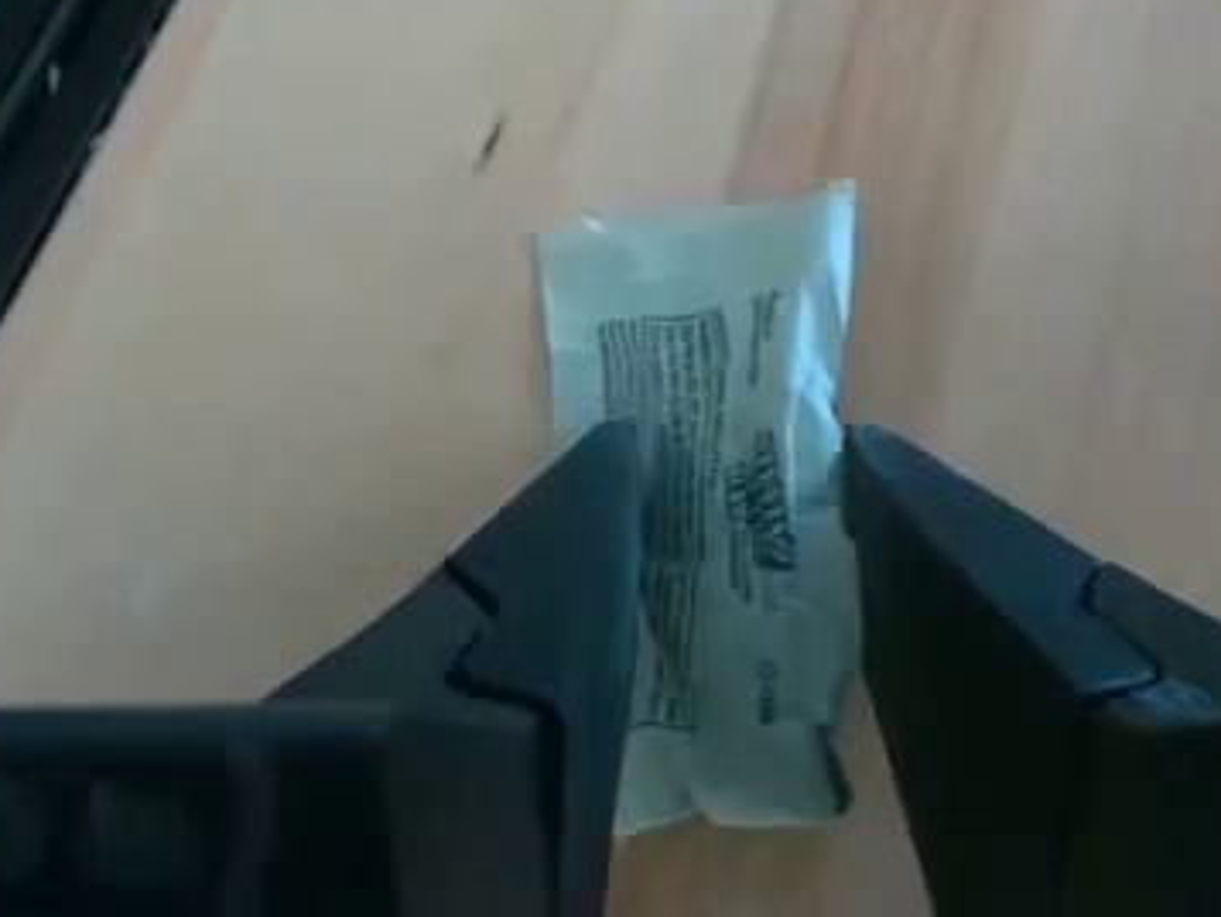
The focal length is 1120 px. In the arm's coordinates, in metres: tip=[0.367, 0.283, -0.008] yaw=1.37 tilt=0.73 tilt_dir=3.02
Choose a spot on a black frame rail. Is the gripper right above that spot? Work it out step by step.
Black frame rail: at (18, 165)
Going straight down, the gripper lands at: (762, 485)
Offset right in the image: about -0.079 m
Offset up in the image: about 0.034 m
Image right, in the arm's axes = (cos(yaw), sin(yaw)) = (cos(1.37), sin(1.37)) = (0.199, 0.980)
Image up, in the arm's axes = (-sin(yaw), cos(yaw)) = (-0.980, 0.199)
Move = offset right * image right + offset up * image up = -0.079 * (0.199, 0.980) + 0.034 * (-0.980, 0.199) = (-0.049, -0.071) m
Goal = tip + move = (0.367, 0.283) + (-0.049, -0.071) = (0.318, 0.212) m
Length of the move = sqrt((-0.049)^2 + (-0.071)^2) = 0.086 m
Lined up (within 0.02 m)? 0.086 >= 0.02, so no
